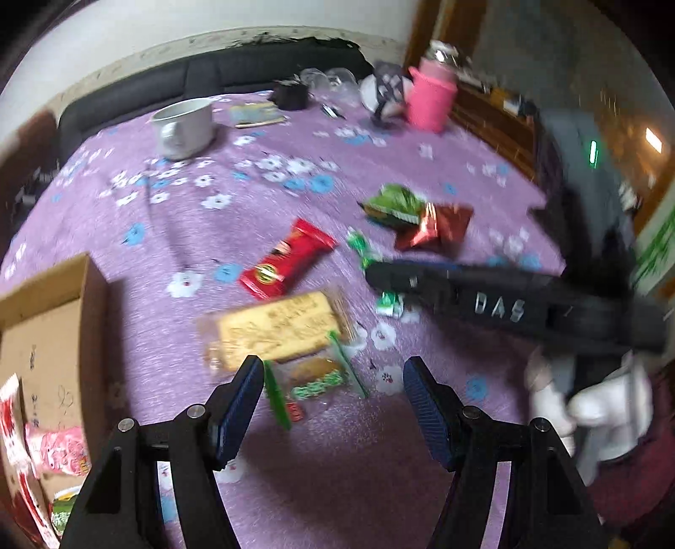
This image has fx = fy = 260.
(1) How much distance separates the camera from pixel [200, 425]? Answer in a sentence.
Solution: From the viewpoint of this photo, pixel [200, 425] is 0.065 meters away.
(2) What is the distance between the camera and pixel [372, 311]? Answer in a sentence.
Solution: In camera coordinates, pixel [372, 311] has a depth of 0.170 meters.
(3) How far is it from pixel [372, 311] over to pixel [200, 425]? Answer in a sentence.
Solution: Pixel [372, 311] and pixel [200, 425] are 0.127 meters apart.
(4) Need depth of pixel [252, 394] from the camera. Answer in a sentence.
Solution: Measured from the camera, pixel [252, 394] is 0.094 meters away.
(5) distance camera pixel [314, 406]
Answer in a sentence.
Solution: Pixel [314, 406] has a depth from the camera of 0.131 meters.
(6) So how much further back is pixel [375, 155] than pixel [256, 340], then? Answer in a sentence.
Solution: The depth of pixel [375, 155] exceeds that of pixel [256, 340] by 0.160 meters.
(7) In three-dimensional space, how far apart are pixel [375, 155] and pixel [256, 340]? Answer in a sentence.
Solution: In the real scene, pixel [375, 155] and pixel [256, 340] are separated by 0.274 meters, point to point.
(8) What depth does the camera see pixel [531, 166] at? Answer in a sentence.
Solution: Relative to the camera, pixel [531, 166] sits at a depth of 0.670 meters.
